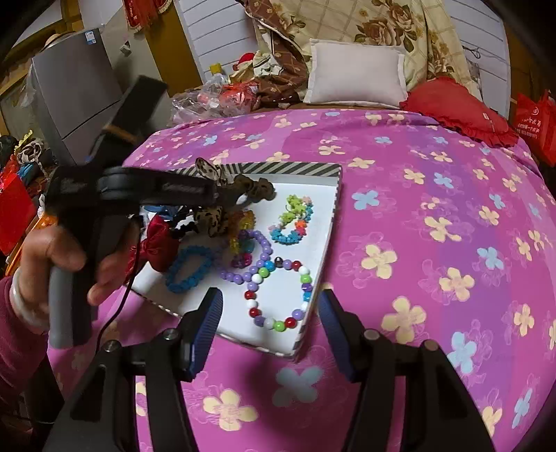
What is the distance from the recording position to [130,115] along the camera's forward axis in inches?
4.19

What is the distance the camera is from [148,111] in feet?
0.377

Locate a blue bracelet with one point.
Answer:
(189, 268)

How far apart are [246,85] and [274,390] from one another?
3.430 feet

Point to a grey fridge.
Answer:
[76, 90]

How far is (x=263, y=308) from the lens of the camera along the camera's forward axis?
186 millimetres

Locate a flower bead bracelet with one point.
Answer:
(294,219)

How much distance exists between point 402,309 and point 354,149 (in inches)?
11.43

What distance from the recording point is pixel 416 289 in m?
0.157

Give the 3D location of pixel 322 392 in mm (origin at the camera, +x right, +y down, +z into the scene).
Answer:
(41, 116, 125)

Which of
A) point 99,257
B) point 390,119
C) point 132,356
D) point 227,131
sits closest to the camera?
point 132,356

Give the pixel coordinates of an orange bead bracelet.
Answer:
(243, 223)

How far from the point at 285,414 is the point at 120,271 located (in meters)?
0.168

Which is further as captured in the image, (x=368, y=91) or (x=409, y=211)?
(x=368, y=91)

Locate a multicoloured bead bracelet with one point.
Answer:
[278,296]

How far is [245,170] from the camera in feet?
1.020

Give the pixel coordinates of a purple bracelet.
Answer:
[266,247]

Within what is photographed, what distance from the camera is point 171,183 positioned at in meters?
0.124

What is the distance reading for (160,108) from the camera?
50.72 inches

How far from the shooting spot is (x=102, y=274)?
4.79 inches

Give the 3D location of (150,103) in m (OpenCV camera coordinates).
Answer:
(-0.085, -0.097, 0.114)

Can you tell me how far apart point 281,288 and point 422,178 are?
263 millimetres

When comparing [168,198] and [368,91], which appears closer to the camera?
[168,198]
